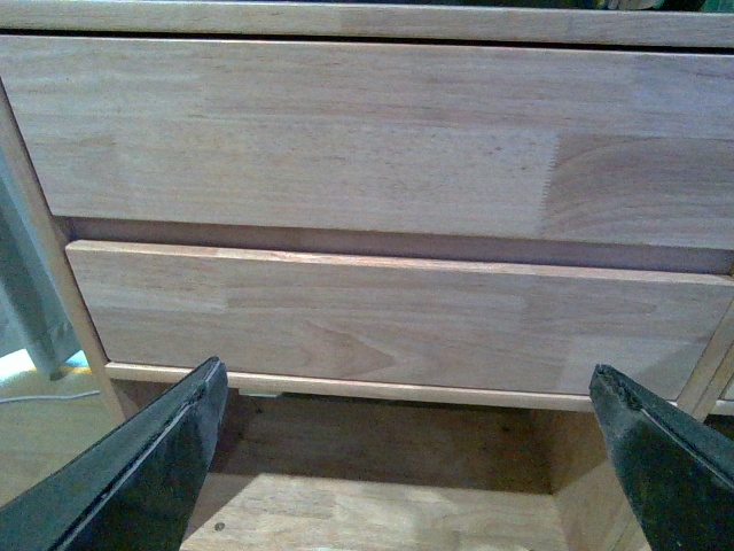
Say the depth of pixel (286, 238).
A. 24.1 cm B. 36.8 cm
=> B
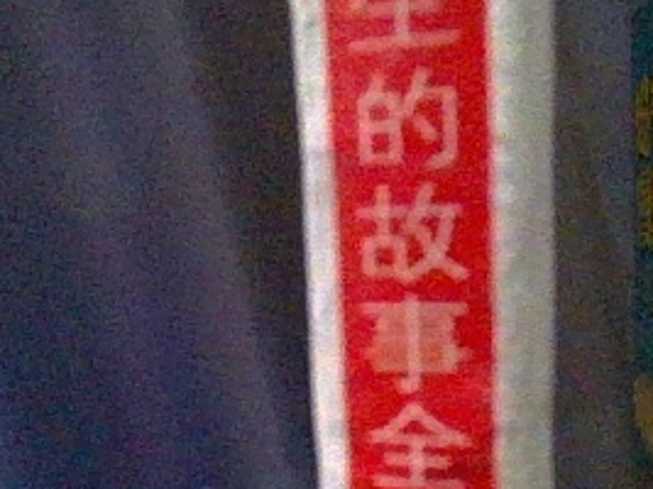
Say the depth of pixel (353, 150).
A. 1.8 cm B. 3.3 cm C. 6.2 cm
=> C
